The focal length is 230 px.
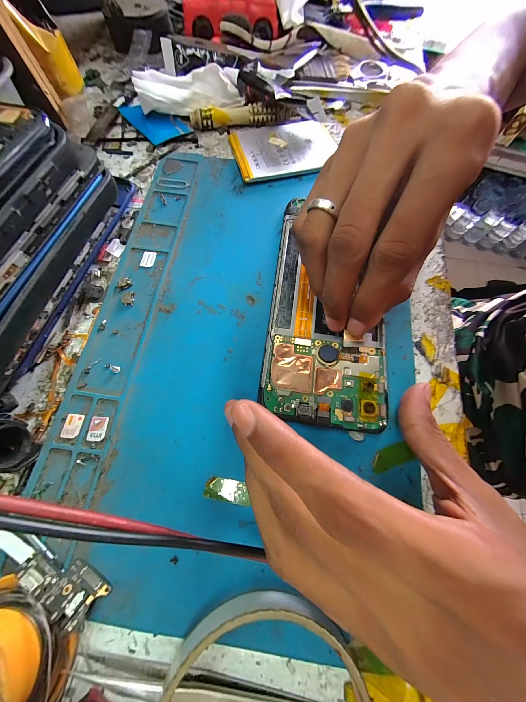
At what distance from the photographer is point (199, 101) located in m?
0.198

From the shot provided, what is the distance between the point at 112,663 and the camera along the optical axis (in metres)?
0.094

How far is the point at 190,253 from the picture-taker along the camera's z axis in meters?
0.160

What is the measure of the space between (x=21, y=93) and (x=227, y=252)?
7.37 inches

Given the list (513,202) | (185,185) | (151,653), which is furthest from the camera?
(513,202)

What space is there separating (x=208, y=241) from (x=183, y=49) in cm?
19.4

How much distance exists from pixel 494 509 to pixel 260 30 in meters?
0.418

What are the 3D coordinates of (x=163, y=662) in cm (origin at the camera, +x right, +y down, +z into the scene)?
(-4.2, 13.1, 9.5)

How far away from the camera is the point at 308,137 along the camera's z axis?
0.194 m

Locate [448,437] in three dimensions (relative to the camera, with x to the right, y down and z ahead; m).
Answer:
(0.105, 0.049, 0.127)

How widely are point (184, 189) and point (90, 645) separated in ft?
0.874

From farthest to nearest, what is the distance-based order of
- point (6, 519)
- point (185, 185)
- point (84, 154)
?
point (185, 185) → point (84, 154) → point (6, 519)

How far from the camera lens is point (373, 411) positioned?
122 mm

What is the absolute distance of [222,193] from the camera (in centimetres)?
17.8

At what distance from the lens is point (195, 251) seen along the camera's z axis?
0.161 metres

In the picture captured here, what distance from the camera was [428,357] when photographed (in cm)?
14.1

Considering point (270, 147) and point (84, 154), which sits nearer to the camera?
point (84, 154)

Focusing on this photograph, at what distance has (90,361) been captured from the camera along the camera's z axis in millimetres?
133

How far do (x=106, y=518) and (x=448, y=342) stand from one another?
19.3 centimetres

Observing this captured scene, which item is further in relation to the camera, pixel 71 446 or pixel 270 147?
pixel 270 147

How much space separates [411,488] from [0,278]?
222 mm

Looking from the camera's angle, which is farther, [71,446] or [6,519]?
[71,446]

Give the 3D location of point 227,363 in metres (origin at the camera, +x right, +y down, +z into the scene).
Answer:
(-0.021, 0.007, 0.136)
